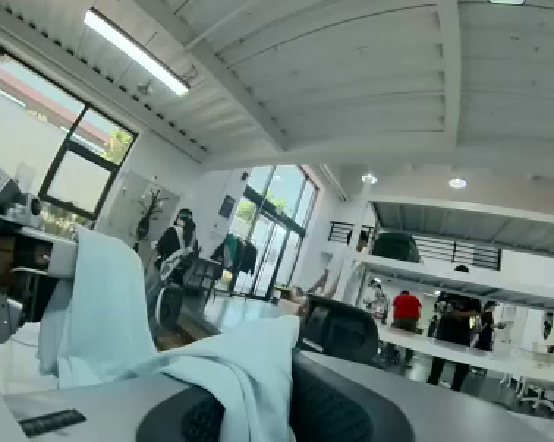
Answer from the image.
From the camera, how far is the point at (430,95) in metres?
1.51m

Distance of the point at (219,268) from camera < 7m?
Yes

Using depth, how far is the point at (219,268) from the point at (233,303) in metres?
0.91m

Would you say the point at (233,303) lies more than 2m from where the camera is?
Yes

the point at (189,302) or the point at (211,283) nearer to camera
The point at (189,302)

What is the distance between the camera and the point at (280,98) in metres?
2.20m

